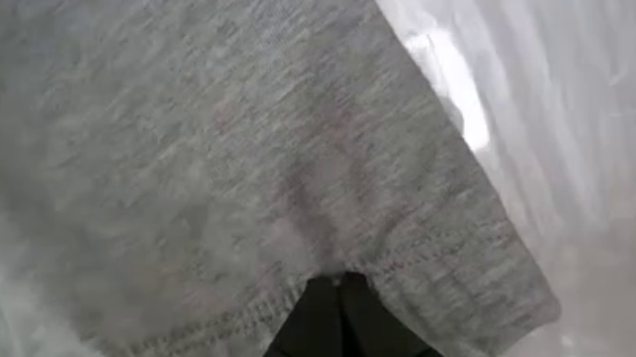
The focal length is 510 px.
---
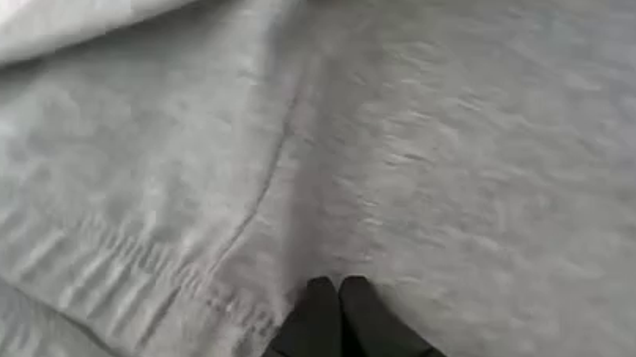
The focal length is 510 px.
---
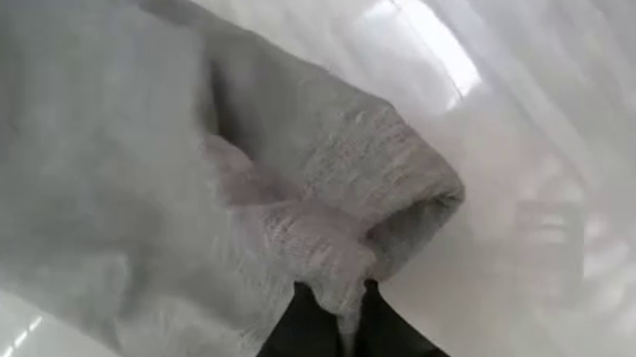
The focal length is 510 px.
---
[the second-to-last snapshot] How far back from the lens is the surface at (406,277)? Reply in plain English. It's roughly 10 cm from the lens.
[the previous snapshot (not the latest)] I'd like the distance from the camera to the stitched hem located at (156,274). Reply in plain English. Looks like 11 cm.
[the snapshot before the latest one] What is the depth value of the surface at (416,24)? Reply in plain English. The surface at (416,24) sits about 11 cm away.
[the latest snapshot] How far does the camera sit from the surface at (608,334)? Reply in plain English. Estimated at 15 cm.
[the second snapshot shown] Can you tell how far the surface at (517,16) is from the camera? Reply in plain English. About 11 cm.
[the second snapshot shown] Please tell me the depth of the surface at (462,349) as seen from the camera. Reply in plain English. Its depth is about 10 cm.
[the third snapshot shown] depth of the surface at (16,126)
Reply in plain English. Close to 17 cm.
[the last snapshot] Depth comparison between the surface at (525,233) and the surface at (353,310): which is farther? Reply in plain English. The surface at (525,233) is further.
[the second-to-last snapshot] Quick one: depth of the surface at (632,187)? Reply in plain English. Somewhere near 10 cm.
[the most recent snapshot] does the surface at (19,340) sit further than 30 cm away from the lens Nope.
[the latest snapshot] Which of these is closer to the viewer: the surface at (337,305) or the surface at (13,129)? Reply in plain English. The surface at (337,305) is closest.
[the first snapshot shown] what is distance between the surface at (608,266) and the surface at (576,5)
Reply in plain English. Roughly 4 cm in a straight line.
